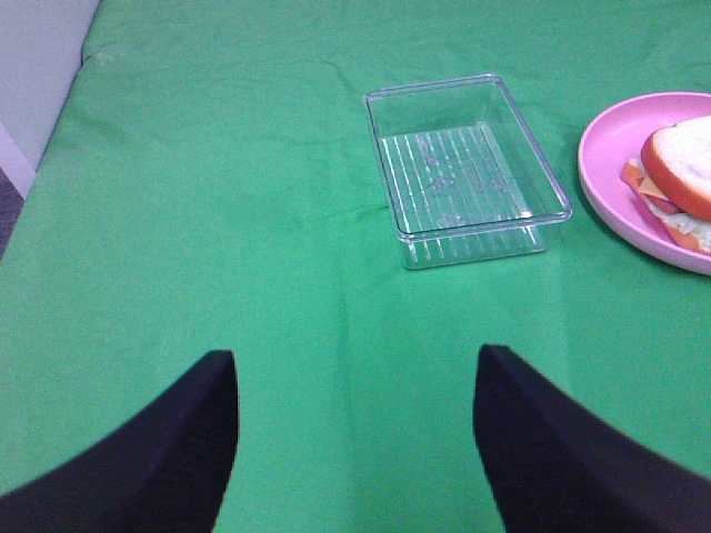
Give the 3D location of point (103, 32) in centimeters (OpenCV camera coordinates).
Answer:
(-32.6, -27.4, 72.5)

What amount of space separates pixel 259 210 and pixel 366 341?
168mm

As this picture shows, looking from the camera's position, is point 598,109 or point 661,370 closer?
point 661,370

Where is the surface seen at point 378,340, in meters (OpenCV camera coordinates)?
(0.018, 0.072, 0.402)

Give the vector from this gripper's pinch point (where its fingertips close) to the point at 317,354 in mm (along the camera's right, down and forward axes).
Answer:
(-26, 50, 276)

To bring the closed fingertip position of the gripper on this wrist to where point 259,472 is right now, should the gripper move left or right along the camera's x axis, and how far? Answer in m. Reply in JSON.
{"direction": "left", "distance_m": 0.059}

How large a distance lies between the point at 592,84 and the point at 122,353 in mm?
525

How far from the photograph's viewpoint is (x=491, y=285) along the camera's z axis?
428 mm

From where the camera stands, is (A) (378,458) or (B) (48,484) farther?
(A) (378,458)

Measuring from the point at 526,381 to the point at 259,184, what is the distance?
1.452 feet

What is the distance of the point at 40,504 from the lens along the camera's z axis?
6.5 cm

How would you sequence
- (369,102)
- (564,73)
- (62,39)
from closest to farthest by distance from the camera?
(369,102), (564,73), (62,39)

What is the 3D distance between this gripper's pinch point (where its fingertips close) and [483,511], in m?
0.251

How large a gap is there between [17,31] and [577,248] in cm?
58.3

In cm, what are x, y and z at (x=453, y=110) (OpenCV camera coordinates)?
(10.1, -13.2, 55.1)

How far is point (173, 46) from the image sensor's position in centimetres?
69.3

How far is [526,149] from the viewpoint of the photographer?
18.48 inches

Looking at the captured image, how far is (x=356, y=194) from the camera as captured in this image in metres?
0.501

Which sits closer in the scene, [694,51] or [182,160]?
[182,160]

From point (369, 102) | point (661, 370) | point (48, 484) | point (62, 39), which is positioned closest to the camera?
point (48, 484)

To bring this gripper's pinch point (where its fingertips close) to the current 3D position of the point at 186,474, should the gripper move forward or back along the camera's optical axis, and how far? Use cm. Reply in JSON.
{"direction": "back", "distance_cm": 3.3}

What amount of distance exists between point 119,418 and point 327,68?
0.437 metres

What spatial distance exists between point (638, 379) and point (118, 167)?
0.487m

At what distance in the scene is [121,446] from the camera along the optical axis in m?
0.080

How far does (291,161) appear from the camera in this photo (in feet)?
1.759

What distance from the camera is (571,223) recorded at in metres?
0.464

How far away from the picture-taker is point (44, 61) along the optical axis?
0.610 m
